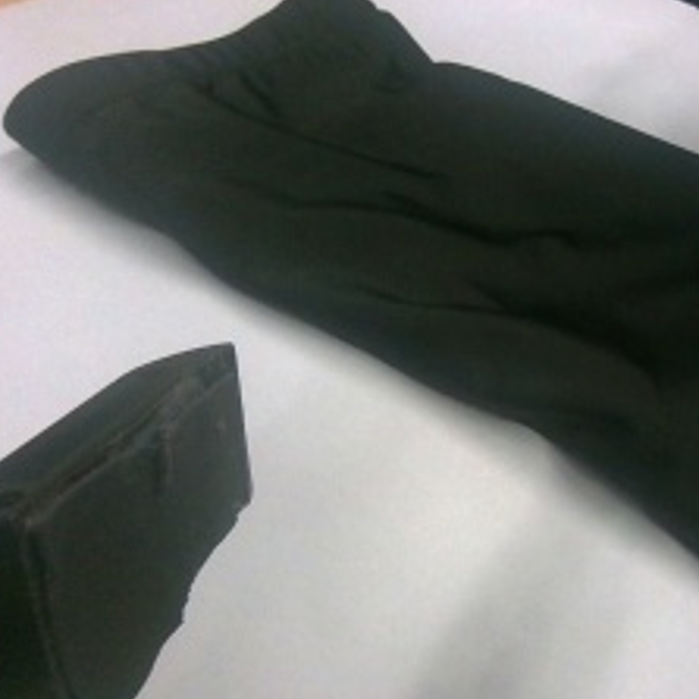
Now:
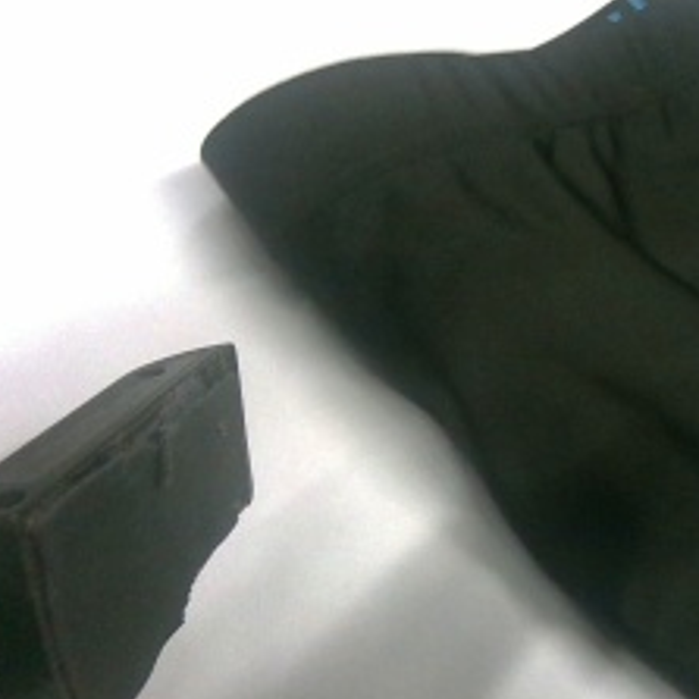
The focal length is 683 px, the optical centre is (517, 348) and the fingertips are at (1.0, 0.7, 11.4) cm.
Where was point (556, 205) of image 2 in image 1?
[216, 112]
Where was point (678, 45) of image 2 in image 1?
[310, 18]
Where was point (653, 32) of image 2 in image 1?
[290, 15]
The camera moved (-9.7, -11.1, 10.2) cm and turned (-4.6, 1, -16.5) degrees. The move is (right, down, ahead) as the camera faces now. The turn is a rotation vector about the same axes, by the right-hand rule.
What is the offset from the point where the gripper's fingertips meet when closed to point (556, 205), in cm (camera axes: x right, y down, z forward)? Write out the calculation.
Match in image 1: (216, 112)
Lens distortion: small
Without the rotation = (216, 112) rotated by (4.6, -1, 16.5) degrees = (282, -35)
Shift in x = 282 - 556 = -274 px
Pixels from centre = 282 - 517 = -235 px
Depth = (focal length × move right - pixels from centre × move ahead) / shift = (683 × (-9.7) - (-235) × 10.2) / (-274) = (-6625.1 - (-2397)) / (-274) = -4228.1 / (-274) = 15.4 cm
Right of the camera = (x - centre x) × depth / focal length = (556 - 517) × 15.4 / 683 = 0.9 cm
Down from the camera = (y - centre y) × depth / focal length = (205 - 348) × 15.4 / 683 = -3.2 cm
From the fingertips = (right, down, depth) - fingertips = (0.9, -3.2, 15.4) - (1.0, 0.7, 11.4) = (-0.1, -3.9, 4.0) cm
Between the fingers? no
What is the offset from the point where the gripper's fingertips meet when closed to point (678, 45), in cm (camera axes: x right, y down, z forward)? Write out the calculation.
Match in image 1: (310, 18)
Lens distortion: small
Without the rotation = (310, 18) rotated by (4.6, -1, 16.5) degrees = (403, -104)
Shift in x = 403 - 678 = -275 px
Pixels from centre = 403 - 517 = -114 px
Depth = (focal length × move right - pixels from centre × move ahead) / shift = (683 × (-9.7) - (-114) × 10.2) / (-275) = (-6625.1 - (-1162.8)) / (-275) = -5462.3 / (-275) = 19.9 cm
Right of the camera = (x - centre x) × depth / focal length = (678 - 517) × 19.9 / 683 = 4.7 cm
Down from the camera = (y - centre y) × depth / focal length = (45 - 348) × 19.9 / 683 = -8.8 cm
From the fingertips = (right, down, depth) - fingertips = (4.7, -8.8, 19.9) - (1.0, 0.7, 11.4) = (3.7, -9.5, 8.5) cm
Between the fingers? no
